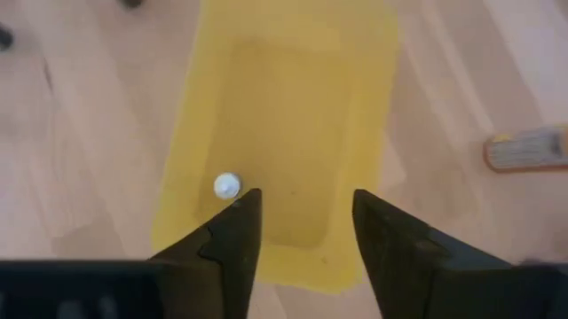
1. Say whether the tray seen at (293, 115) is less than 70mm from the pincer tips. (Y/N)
N
